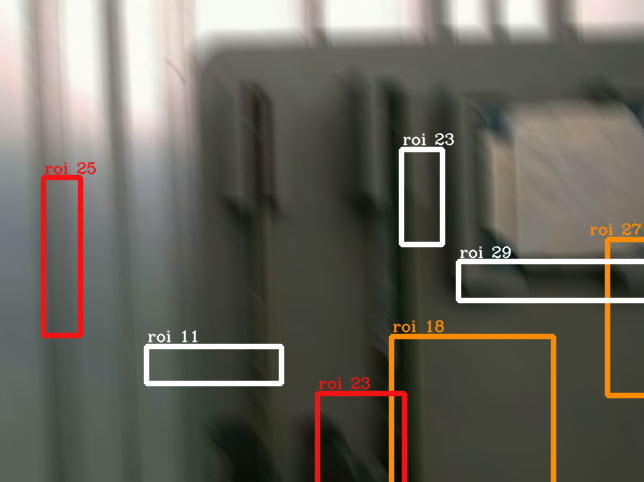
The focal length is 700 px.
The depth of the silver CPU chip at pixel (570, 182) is 21 cm.
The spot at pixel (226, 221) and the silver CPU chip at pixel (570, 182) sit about 10 cm from each other.
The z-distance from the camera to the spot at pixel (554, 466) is 22 cm.
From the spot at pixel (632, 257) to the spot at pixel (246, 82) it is 12 cm.
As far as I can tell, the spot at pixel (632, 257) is 21 cm from the camera.
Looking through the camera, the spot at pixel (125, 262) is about 21 cm away.
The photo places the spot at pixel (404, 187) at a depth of 19 cm.
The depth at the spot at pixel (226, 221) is 21 cm.
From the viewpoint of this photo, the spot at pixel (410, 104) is 18 cm away.
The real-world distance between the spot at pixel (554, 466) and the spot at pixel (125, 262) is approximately 14 cm.
